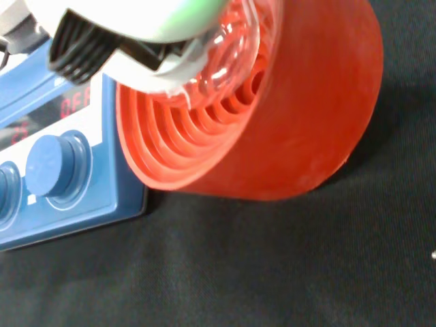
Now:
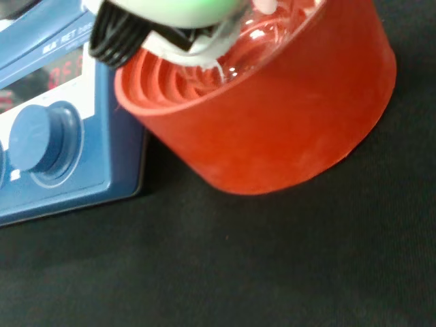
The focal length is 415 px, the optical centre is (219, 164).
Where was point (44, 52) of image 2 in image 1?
[56, 84]
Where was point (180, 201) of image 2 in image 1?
[181, 219]
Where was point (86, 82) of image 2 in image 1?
[94, 111]
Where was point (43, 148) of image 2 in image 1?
[56, 174]
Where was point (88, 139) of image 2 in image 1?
[96, 165]
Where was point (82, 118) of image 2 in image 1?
[90, 146]
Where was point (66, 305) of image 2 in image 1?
[81, 318]
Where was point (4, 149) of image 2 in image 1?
[21, 176]
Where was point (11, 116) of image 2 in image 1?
[27, 145]
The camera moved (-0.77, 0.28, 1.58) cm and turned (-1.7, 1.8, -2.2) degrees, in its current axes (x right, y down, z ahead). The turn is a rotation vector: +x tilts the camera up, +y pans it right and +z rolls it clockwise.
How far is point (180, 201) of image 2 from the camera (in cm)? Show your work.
Match in image 1: (181, 219)
Lens distortion: small
Corrected for the turn = (181, 219) rotated by (1.7, -1.8, 2.2) degrees = (166, 205)
Parallax in x = 166 - 180 = -14 px
Pixels from centre = 166 - 219 = -53 px
Depth = (focal length · move right - pixels from centre · move ahead) / parallax = (415 · (-0.77) - (-53) · 1.58) / (-14) = (-319.55 - (-83.74)) / (-14) = -235.81 / (-14) = 16.8 cm
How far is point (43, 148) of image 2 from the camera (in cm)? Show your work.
Match in image 1: (56, 174)
Lens distortion: small
Corrected for the turn = (56, 174) rotated by (1.7, -1.8, 2.2) degrees = (41, 155)
Parallax in y = 155 - 148 = 7 px, too small to triangulate
Depth ≈ 17.6 cm
